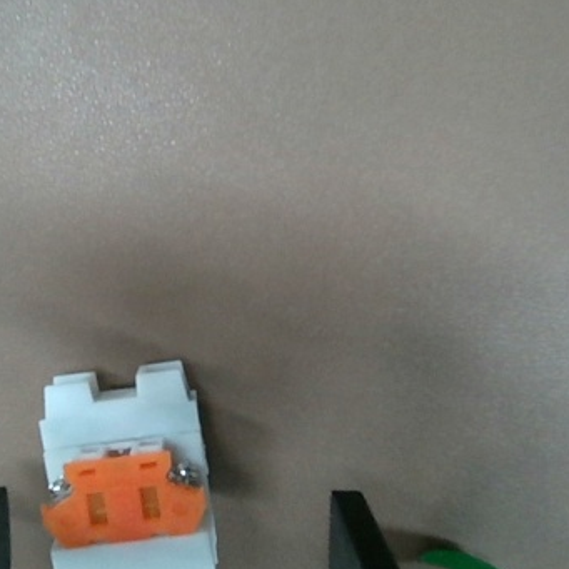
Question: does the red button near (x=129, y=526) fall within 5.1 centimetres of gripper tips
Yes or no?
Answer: yes

